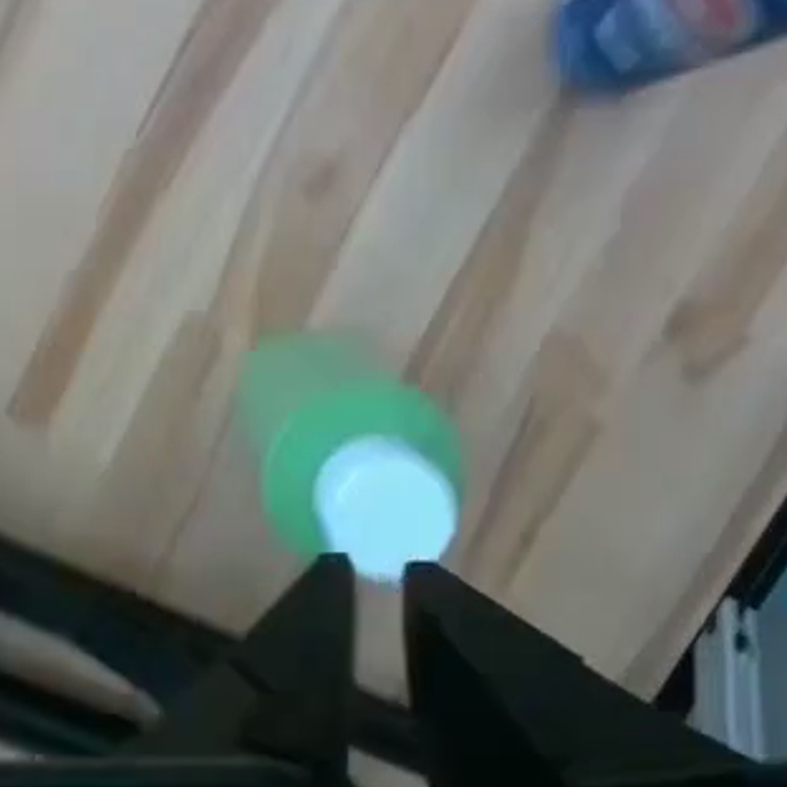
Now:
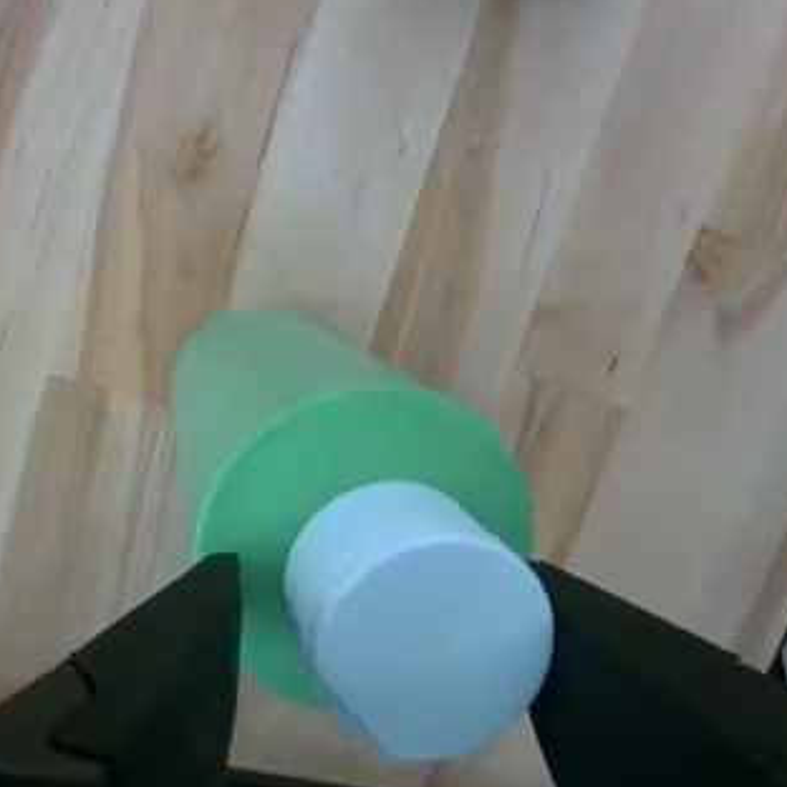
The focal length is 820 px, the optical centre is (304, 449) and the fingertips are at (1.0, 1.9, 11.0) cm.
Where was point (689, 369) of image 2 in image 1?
[656, 401]
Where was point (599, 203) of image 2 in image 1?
[607, 267]
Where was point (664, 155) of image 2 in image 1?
[663, 239]
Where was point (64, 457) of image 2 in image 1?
[184, 370]
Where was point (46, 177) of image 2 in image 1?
[217, 169]
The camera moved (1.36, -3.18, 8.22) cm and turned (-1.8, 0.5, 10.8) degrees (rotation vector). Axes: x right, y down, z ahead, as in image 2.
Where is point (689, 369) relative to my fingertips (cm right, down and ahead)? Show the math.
Match in image 1: (656, 401)
Lens distortion: small
Without the rotation = (656, 401) rotated by (1.8, -0.5, -10.8) degrees = (631, 311)
Parallax in x = 631 − 689 = -58 px
Pixels from centre = 631 − 304 = 327 px
Depth = (focal length × move right − pixels from centre × move ahead) ÷ parallax = (820 × 1.36 − 327 × 8.22) ÷ (-58) = (1115.2 − 2687.94) ÷ (-58) = -1572.74 ÷ (-58) = 27.1 cm
Right of the camera = (x − centre x) × depth ÷ focal length = (689 − 304) × 27.1 ÷ 820 = 12.7 cm
Down from the camera = (y − centre y) × depth ÷ focal length = (369 − 449) × 27.1 ÷ 820 = -2.6 cm
From the fingertips = (right, down, depth) − fingertips = (12.7, -2.6, 27.1) − (1.0, 1.9, 11.0) = (11.7, -4.5, 16.1) cm
Is that point where the fingertips would close? no
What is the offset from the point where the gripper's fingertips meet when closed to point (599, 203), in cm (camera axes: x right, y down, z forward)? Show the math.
Match in image 1: (607, 267)
Lens distortion: small
Without the rotation = (607, 267) rotated by (1.8, -0.5, -10.8) degrees = (559, 187)
Parallax in x = 559 − 599 = -40 px
Pixels from centre = 559 − 304 = 255 px
Depth = (focal length × move right − pixels from centre × move ahead) ÷ parallax = (820 × 1.36 − 255 × 8.22) ÷ (-40) = (1115.2 − 2096.1) ÷ (-40) = -980.9 ÷ (-40) = 24.5 cm
Right of the camera = (x − centre x) × depth ÷ focal length = (599 − 304) × 24.5 ÷ 820 = 8.8 cm
Down from the camera = (y − centre y) × depth ÷ focal length = (203 − 449) × 24.5 ÷ 820 = -7.3 cm
From the fingertips = (right, down, depth) − fingertips = (8.8, -7.3, 24.5) − (1.0, 1.9, 11.0) = (7.8, -9.2, 13.5) cm
Is that point where the fingertips would close? no
